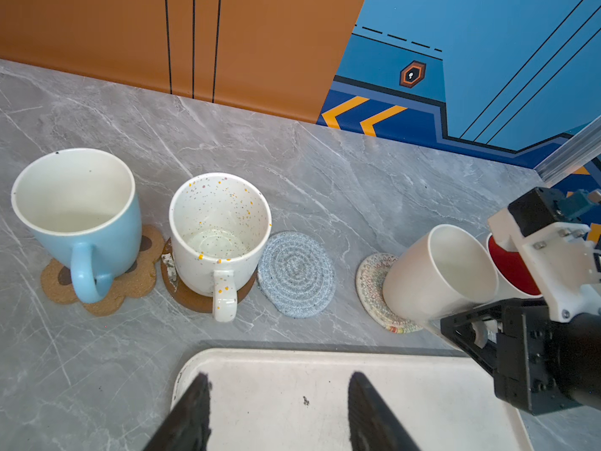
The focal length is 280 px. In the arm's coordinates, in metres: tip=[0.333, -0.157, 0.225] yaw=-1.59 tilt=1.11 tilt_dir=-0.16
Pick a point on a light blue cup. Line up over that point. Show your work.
Light blue cup: pixel (74, 199)
Where the gripper would land: (213, 427)
Gap right in the image ≈ -0.155 m
Gap up in the image ≈ 0.164 m
Image right, in the arm's axes = (cos(yaw), sin(yaw)) = (cos(-1.59), sin(-1.59)) = (-0.019, -1.000)
Image up, in the arm's axes = (-sin(yaw), cos(yaw)) = (1.000, -0.019)
Move = gap right × image right + gap up × image up = -0.155 × (-0.019, -1.000) + 0.164 × (1.000, -0.019) = (0.167, 0.152) m
New position = tip + move = (0.333, -0.157) + (0.167, 0.152) = (0.500, -0.005) m
Distance to move = √(0.167² + 0.152²) = 0.226 m
Already lined up (within 0.02 m)? 0.226 ≥ 0.02, so no
